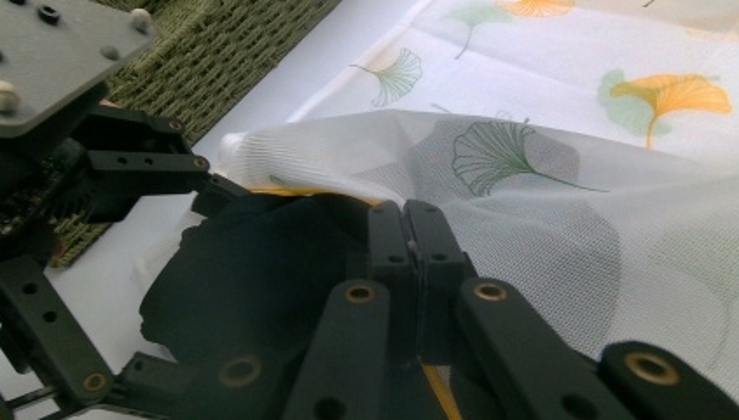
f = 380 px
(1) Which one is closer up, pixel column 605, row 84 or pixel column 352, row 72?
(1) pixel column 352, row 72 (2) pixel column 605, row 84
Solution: 2
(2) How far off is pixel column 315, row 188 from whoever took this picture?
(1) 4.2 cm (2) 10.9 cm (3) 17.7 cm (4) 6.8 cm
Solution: 3
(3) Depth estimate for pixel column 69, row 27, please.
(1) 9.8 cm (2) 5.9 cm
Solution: 1
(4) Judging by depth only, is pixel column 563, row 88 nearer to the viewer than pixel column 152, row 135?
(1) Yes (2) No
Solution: 2
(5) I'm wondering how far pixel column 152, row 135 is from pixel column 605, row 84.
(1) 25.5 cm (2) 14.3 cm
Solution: 1
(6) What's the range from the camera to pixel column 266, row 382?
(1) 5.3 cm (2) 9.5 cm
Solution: 1
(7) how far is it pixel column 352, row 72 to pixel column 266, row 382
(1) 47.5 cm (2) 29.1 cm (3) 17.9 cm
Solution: 2
